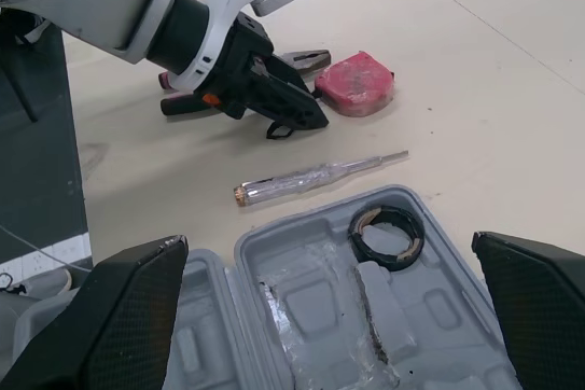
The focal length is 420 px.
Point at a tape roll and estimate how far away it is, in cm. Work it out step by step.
Location: (385, 234)
Edge pixels: (349, 226), (421, 246)
Size in the image = sqrt((421 - 349)^2 + (246 - 226)^2) = 75 px
Actual size: about 4.5 cm
Depth = focal length * actual size / size in the image = 420 * 4.5 / 75 = 25.2 cm
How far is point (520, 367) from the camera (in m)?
0.083
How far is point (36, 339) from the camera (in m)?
0.061
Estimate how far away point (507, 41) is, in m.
0.400
